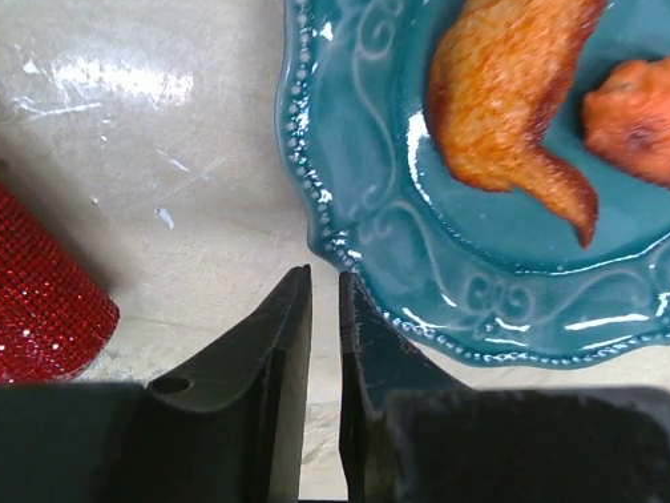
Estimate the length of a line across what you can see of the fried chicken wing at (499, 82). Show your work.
Physical size ≈ 4.2 cm
Edges: (429, 79), (569, 85)
Size in pixels = √((569 - 429)² + (85 - 79)²) = 140 px
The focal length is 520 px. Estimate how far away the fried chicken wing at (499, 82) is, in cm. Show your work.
Distance from the camera = focal length · physical size / size in pixels = 520 · 4.2 / 140 = 15.6 cm
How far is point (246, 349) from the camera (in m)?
0.09
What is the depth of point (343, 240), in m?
0.17
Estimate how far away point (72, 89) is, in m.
0.16
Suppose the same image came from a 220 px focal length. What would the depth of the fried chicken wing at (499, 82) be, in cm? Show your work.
Distance from the camera = focal length · physical size / size in pixels = 220 · 4.2 / 140 = 6.6 cm
